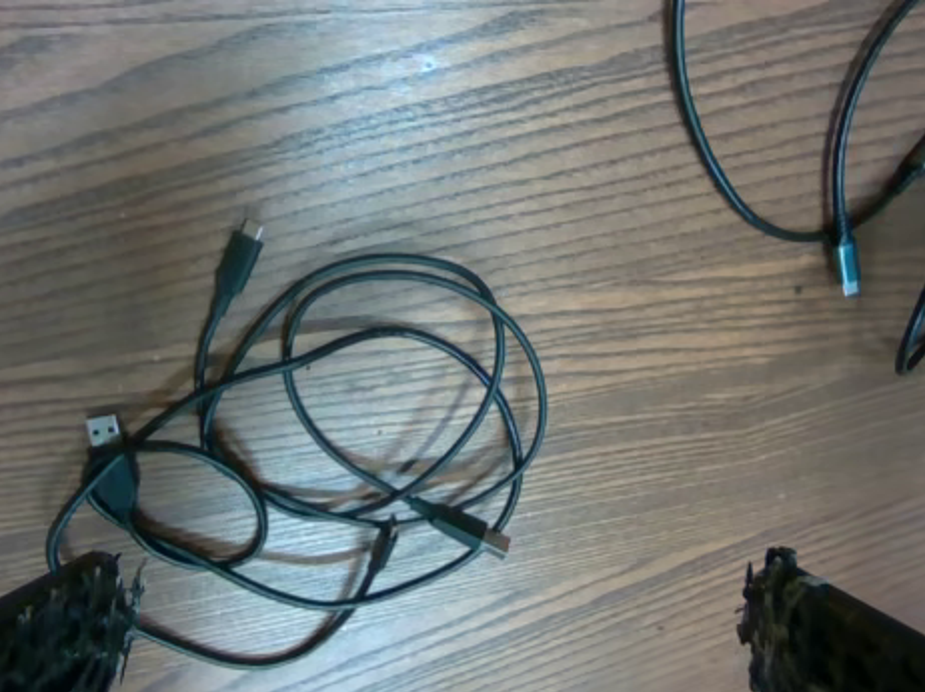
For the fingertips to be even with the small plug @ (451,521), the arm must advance 16.4 cm.
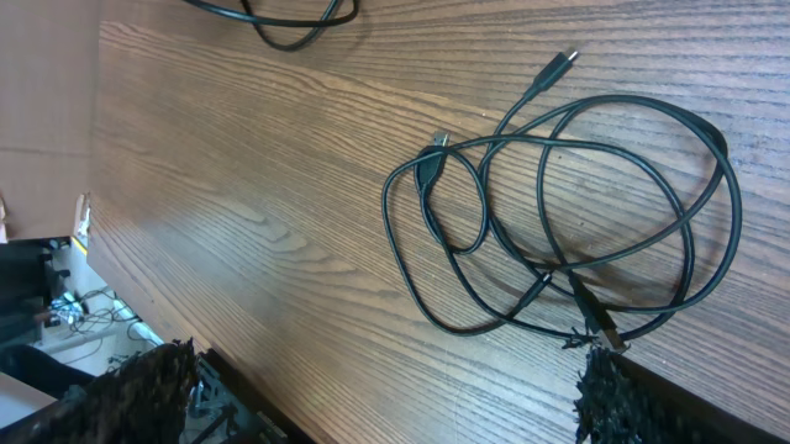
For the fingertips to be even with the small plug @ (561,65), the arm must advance 19.9 cm.
